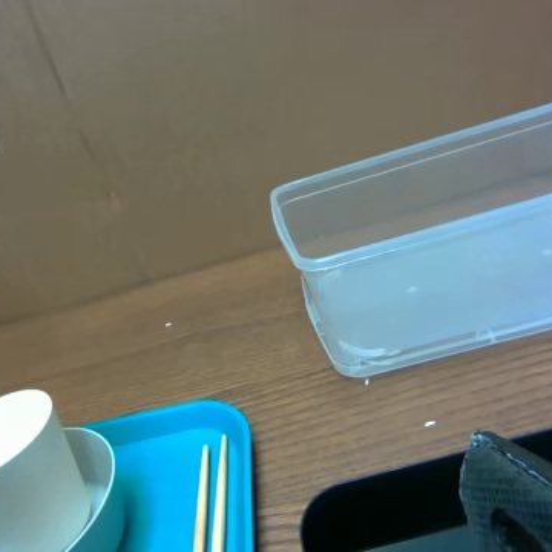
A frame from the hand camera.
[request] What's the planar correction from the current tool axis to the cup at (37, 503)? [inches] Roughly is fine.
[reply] 4 in left / 6 in down
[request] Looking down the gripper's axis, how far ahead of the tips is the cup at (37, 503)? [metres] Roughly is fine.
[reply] approx. 0.13 m
